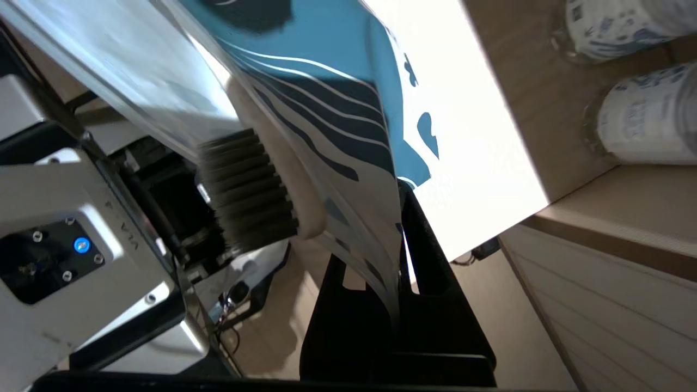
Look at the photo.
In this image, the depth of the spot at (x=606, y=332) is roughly 86.1cm.
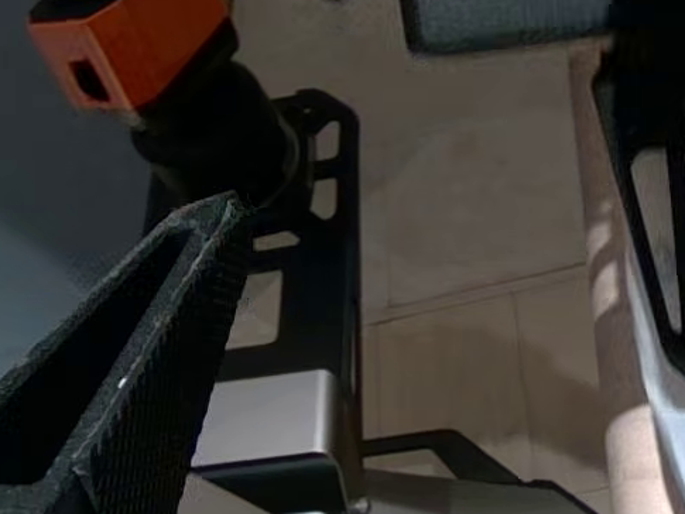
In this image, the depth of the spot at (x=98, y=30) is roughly 47.3cm.
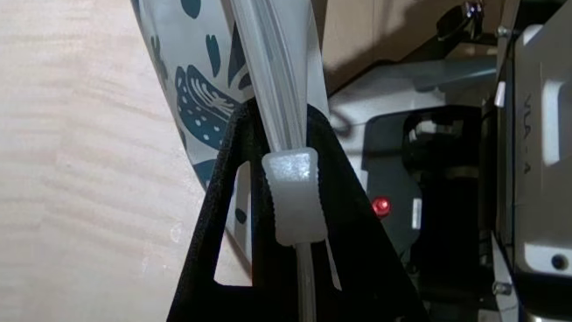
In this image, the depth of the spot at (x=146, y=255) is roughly 28.2cm.
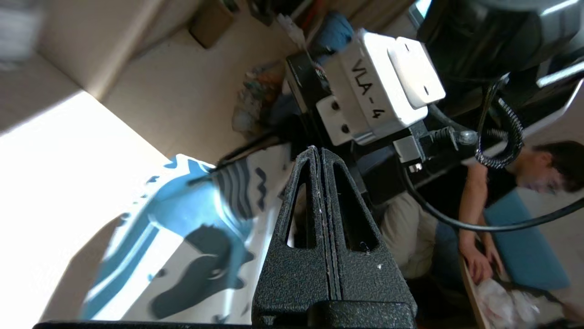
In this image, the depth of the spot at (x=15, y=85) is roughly 29.2cm.
